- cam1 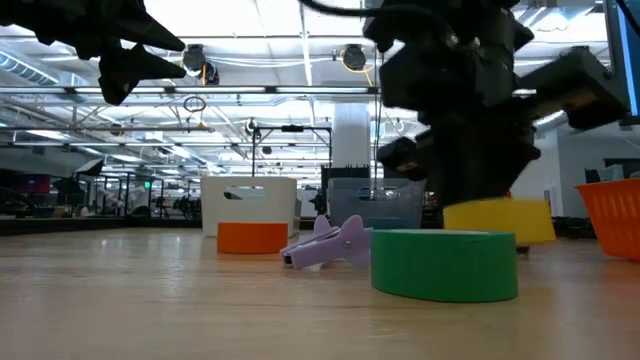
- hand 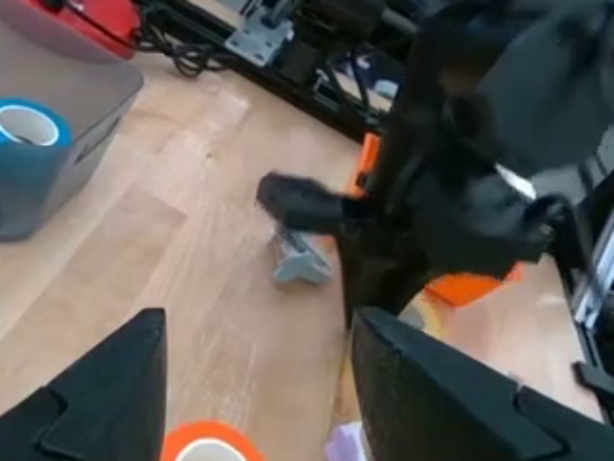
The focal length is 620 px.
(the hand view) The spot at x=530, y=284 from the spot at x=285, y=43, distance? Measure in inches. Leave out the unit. 14.3
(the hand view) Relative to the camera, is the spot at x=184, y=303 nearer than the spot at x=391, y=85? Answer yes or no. yes
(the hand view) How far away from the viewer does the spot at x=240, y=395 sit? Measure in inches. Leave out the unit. 14.1
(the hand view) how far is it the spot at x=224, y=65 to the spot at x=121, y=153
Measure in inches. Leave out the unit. 9.7
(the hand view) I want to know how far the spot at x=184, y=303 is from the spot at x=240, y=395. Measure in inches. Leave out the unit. 2.7
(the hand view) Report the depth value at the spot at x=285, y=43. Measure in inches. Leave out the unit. 27.7
